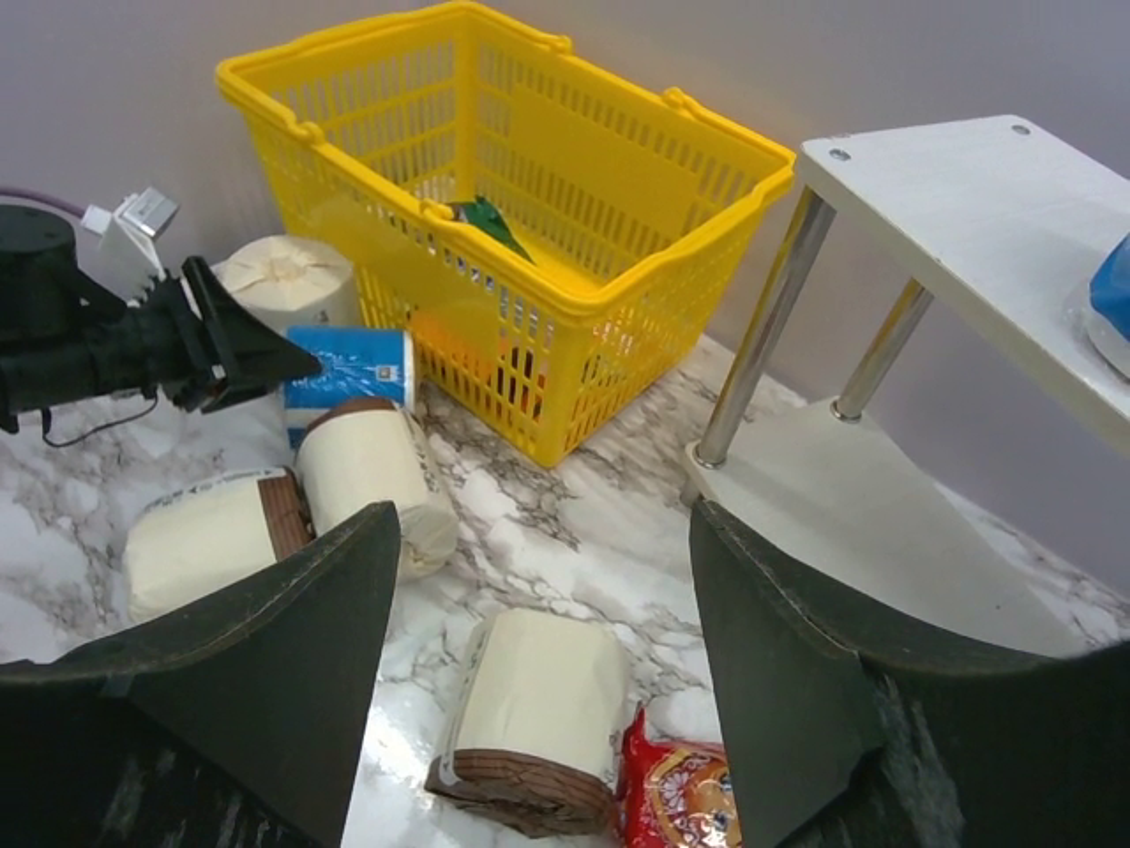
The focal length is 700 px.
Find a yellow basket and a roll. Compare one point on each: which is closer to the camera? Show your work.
Yellow basket: at (385, 119), depth ≈ 76.1 cm
Roll: at (362, 454), depth ≈ 51.0 cm
Compare the depths: 51.0 < 76.1
Closer: roll
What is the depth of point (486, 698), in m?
0.42
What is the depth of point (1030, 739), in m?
0.04
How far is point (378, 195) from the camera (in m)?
0.53
